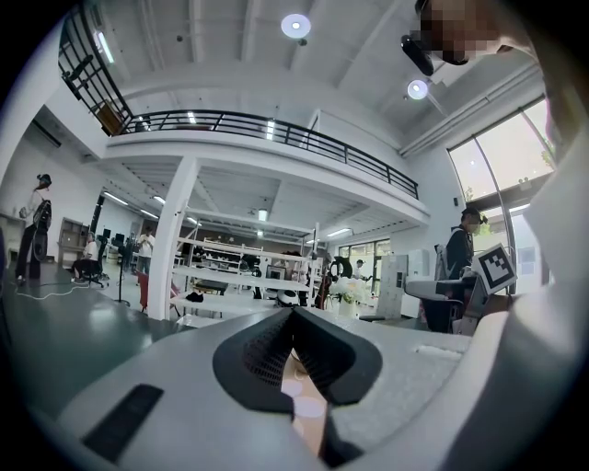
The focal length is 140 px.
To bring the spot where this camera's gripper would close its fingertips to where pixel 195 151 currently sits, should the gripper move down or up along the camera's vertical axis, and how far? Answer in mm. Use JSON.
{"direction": "up", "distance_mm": 1356}

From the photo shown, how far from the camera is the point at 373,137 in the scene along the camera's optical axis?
318.3 cm

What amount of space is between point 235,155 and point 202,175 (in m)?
1.324

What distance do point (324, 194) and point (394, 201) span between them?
1.509m

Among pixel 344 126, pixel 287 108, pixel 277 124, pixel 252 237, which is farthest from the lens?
pixel 252 237

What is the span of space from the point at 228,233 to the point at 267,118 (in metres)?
4.958

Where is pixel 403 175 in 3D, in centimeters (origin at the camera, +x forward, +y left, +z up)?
(299.3, -301.7, 165.5)

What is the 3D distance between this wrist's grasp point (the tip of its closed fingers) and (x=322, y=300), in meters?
2.441

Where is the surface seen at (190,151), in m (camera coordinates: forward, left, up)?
(1.660, 1.548, 1.307)

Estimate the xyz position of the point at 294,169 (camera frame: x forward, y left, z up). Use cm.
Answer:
(201.3, -3.2, 102.4)

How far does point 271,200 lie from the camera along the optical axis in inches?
136.04

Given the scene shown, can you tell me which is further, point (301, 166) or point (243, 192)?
point (243, 192)

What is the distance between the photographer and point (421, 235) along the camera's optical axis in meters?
2.953

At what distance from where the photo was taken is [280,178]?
2.147m

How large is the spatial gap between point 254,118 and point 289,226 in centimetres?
229.9

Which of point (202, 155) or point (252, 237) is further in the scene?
point (252, 237)

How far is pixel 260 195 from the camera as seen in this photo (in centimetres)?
328.6

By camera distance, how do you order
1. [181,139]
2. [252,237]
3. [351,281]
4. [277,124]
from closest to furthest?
[351,281]
[181,139]
[277,124]
[252,237]

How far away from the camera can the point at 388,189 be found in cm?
239.2

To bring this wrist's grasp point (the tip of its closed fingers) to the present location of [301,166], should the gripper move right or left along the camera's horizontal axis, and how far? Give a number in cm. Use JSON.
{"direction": "right", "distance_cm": 14.1}

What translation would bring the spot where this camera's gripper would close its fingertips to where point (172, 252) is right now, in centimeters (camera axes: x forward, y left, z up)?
(142.8, 162.2, -16.7)

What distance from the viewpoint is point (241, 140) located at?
178.7 cm

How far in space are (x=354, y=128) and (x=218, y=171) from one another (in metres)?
3.638

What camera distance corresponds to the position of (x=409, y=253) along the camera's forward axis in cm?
302.2

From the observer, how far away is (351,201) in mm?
2985

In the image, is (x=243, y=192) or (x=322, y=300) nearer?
(x=322, y=300)

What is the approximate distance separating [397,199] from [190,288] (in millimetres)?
4458
